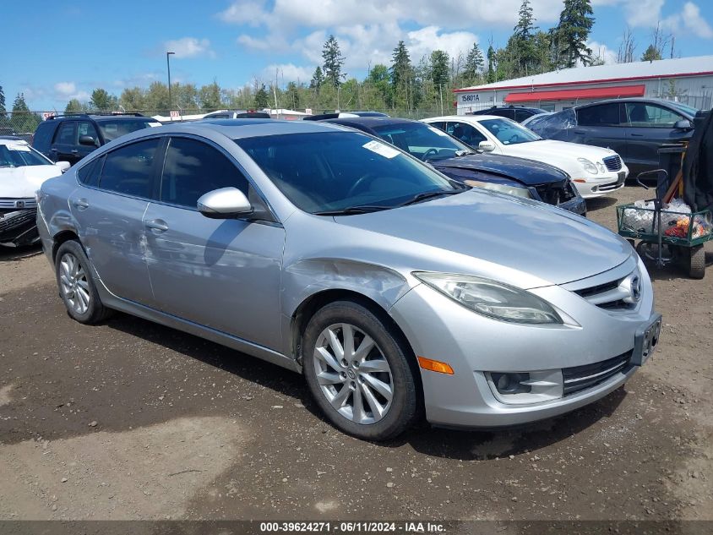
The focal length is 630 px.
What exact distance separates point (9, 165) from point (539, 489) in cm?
913

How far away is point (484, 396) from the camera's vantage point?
2.93 meters

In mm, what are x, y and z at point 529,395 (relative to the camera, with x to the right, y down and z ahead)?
(813, 605, 2960)

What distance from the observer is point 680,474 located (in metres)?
3.00

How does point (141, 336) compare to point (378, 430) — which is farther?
point (141, 336)

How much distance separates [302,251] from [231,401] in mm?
1165

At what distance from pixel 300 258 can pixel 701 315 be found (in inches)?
139

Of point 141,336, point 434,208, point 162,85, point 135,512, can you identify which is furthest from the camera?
point 162,85

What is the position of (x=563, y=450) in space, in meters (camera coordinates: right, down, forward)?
(1.07, 0.94, 3.25)

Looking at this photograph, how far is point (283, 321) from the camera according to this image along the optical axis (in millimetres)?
3580

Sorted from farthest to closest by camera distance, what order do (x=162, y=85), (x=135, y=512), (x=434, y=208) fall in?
1. (x=162, y=85)
2. (x=434, y=208)
3. (x=135, y=512)

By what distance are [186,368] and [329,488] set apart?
1.88 meters

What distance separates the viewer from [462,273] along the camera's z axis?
2.98 m

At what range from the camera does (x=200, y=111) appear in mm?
36725

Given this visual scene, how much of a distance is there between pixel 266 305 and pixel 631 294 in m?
1.99

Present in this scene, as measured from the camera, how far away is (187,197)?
4235 mm

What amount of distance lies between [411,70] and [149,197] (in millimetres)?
65530

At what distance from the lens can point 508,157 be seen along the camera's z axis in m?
8.18

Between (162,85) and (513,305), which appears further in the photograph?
(162,85)

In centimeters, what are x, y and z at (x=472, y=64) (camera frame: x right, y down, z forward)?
(1266, -2211, 6855)

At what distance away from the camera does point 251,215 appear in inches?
147

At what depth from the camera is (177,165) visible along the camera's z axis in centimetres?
440

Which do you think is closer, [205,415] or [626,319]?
[626,319]
